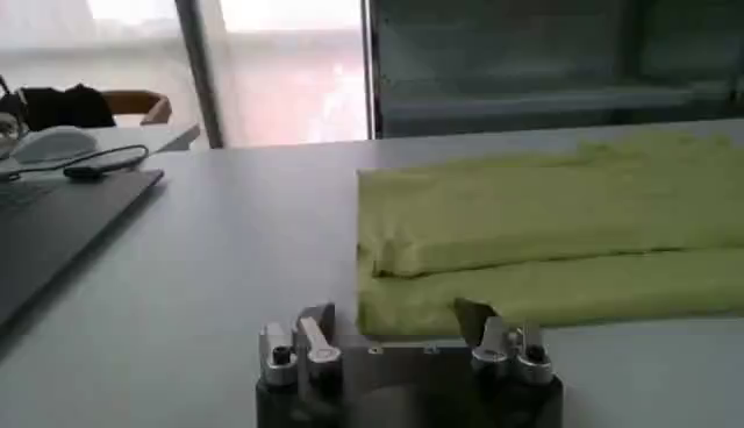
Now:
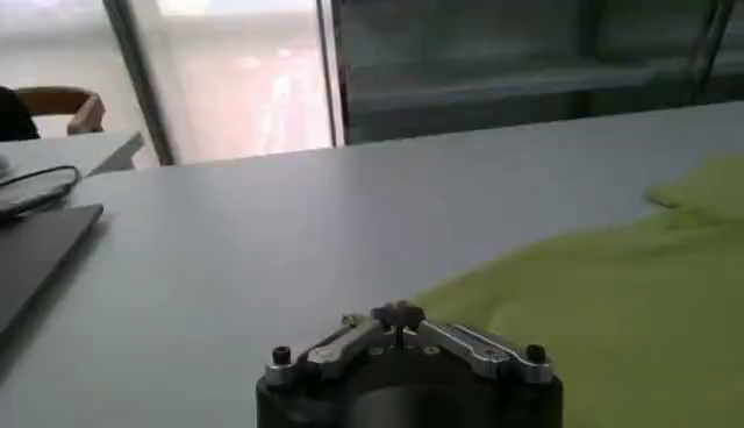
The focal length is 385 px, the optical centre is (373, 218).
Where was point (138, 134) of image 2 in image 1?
[197, 126]
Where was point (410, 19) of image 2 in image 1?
[450, 37]
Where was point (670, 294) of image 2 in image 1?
[601, 254]
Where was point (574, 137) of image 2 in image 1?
[574, 142]
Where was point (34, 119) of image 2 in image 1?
[114, 116]
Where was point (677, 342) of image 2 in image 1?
[590, 283]
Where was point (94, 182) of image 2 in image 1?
[158, 157]
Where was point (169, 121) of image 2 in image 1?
[224, 124]
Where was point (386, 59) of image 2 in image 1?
[425, 75]
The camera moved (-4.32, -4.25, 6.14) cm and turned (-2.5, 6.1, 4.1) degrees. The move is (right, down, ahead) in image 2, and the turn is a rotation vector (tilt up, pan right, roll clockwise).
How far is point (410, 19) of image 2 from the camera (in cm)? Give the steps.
Same point in image 1: (450, 37)
Lens distortion: small
Corrected for the turn = (450, 37) rotated by (2.5, -6.1, -4.1) degrees = (396, 15)
Parallax in x = 396 - 410 = -14 px
Pixels from centre = 396 - 373 = 23 px
Depth = (focal length * move right - pixels from centre * move ahead) / parallax = (385 * (-4.32) - 23 * 6.14) / (-14) = (-1663.2 - 141.22) / (-14) = -1804.42 / (-14) = 128.9 cm
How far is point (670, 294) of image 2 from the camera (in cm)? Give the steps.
Same point in image 1: (601, 254)
Lens distortion: small
Corrected for the turn = (601, 254) rotated by (2.5, -6.1, -4.1) degrees = (550, 222)
Parallax in x = 550 - 670 = -120 px
Pixels from centre = 550 - 373 = 177 px
Depth = (focal length * move right - pixels from centre * move ahead) / parallax = (385 * (-4.32) - 177 * 6.14) / (-120) = (-1663.2 - 1086.78) / (-120) = -2749.98 / (-120) = 22.9 cm
